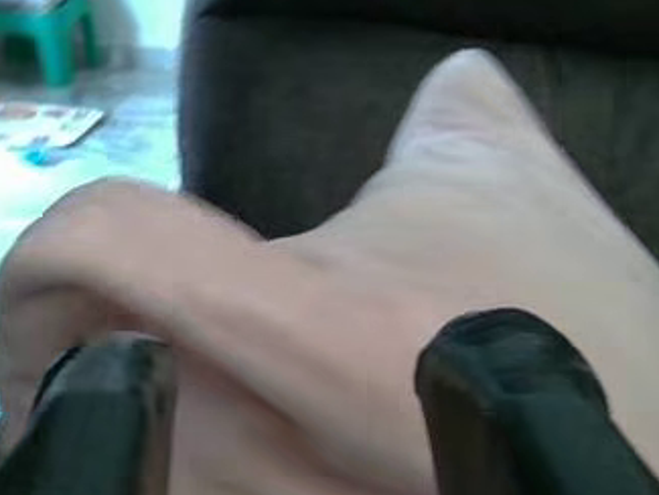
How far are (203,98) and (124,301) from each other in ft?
1.575

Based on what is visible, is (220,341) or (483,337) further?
(220,341)

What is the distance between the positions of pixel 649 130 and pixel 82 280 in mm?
511

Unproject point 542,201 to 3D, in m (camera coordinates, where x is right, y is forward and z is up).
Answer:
(0.088, 0.358, 0.019)

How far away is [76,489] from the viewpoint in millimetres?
62

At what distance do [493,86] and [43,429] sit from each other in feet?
1.361

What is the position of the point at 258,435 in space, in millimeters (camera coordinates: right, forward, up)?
(-16, 181, -42)

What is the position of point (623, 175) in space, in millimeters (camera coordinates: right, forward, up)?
(201, 597, 49)

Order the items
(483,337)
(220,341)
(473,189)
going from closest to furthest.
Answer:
(483,337) → (220,341) → (473,189)

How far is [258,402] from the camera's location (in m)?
0.181

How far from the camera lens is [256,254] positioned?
202mm

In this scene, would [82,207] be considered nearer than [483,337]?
No

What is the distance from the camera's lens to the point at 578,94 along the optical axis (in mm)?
601

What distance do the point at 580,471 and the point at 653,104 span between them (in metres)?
0.581

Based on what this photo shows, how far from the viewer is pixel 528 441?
0.073 metres

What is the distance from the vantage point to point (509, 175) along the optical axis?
0.374 m

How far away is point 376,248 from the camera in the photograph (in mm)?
257

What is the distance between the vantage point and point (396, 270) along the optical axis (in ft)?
0.795

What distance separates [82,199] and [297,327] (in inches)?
2.35

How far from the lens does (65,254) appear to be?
0.581 feet

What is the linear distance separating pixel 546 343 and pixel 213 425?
108 mm

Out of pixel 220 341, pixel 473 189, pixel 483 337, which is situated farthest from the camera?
pixel 473 189
